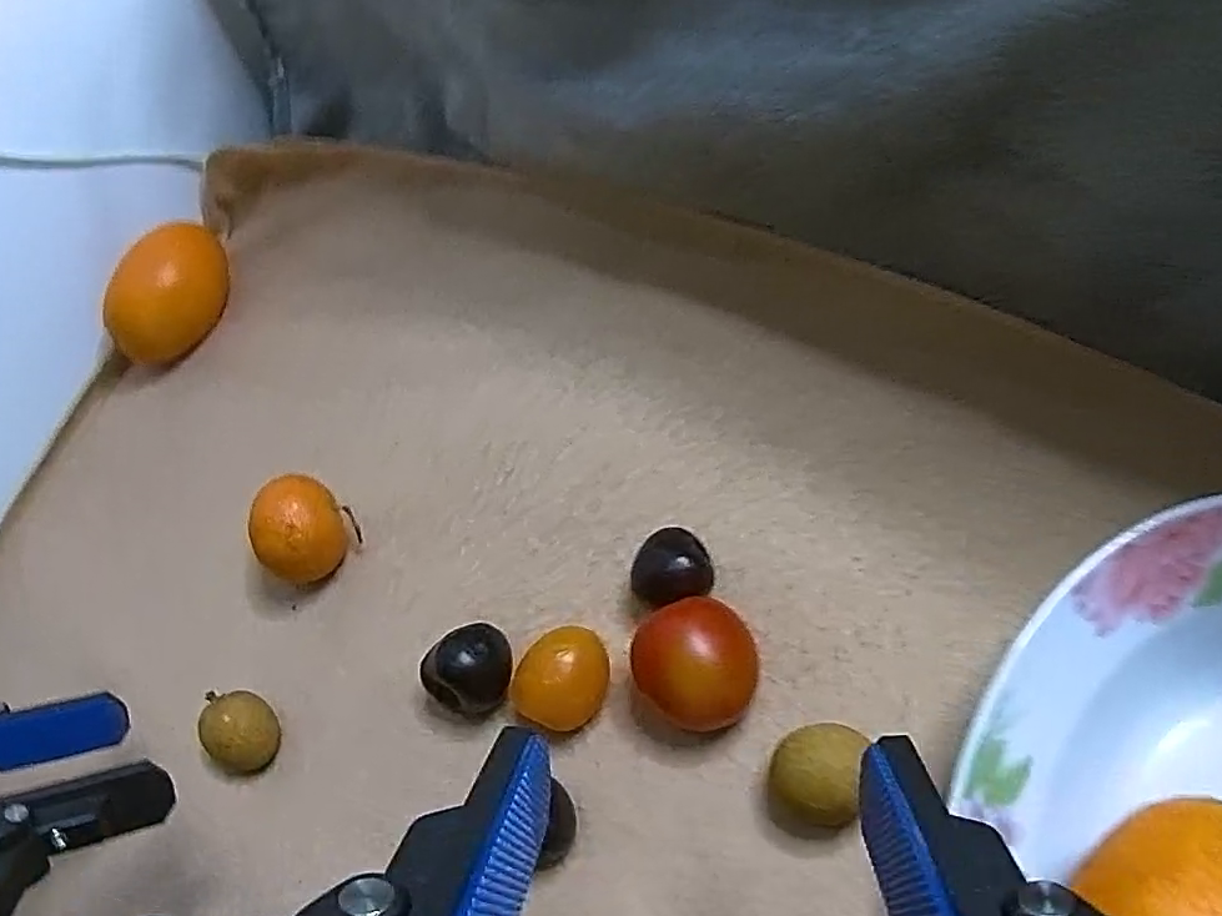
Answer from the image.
Pulled directly away from the camera, would the orange at (167, 288) lead the way ahead of the red tomato at (694, 660)?
a. yes
b. no
-> a
Which way should I push the red tomato at (694, 660) to get it farther from the orange at (167, 288): left or right, from the camera's view?
a. right
b. left
-> a
If the camera were centred on the orange at (167, 288) and should pan to centre the red tomato at (694, 660), which pan direction would be an error, right or left?
a. left
b. right
-> a
Which of the orange at (167, 288) or the red tomato at (694, 660) has the larger y coordinate if y increases downward in the image?
a. the red tomato
b. the orange
-> a
If the gripper traveled in a straight line from the camera to each object, which trip would be longer, the red tomato at (694, 660) or the orange at (167, 288)?
a. the red tomato
b. the orange
-> b
